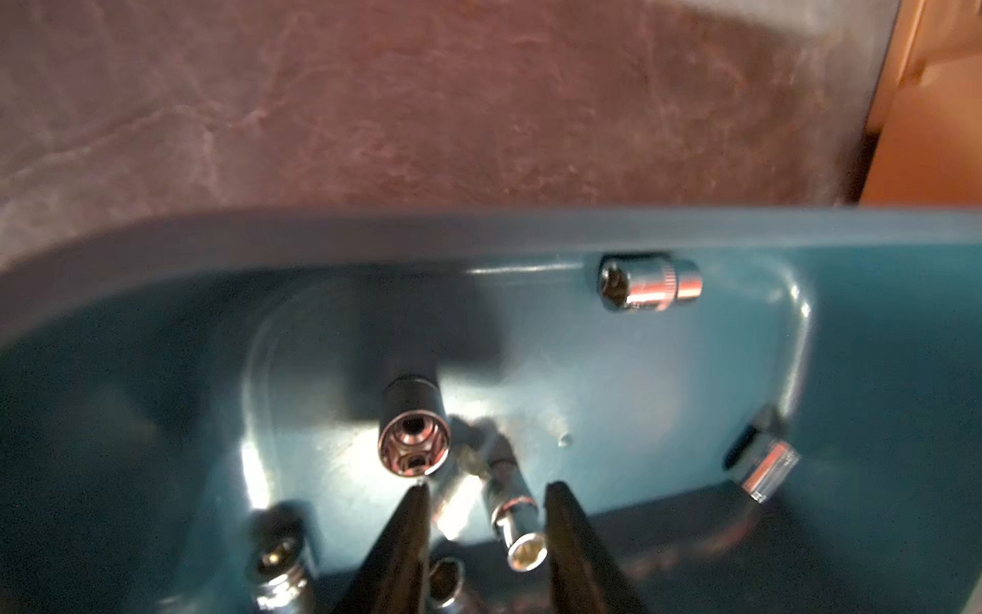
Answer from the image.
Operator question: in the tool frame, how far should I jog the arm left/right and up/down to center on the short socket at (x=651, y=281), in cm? Right: 5.2 cm and up: 4.5 cm
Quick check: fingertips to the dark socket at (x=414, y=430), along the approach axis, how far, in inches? 0.3 in
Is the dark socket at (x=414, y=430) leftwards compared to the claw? Yes
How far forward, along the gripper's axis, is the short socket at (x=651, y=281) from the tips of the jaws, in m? 0.038 m
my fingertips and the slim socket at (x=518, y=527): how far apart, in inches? 0.7 in
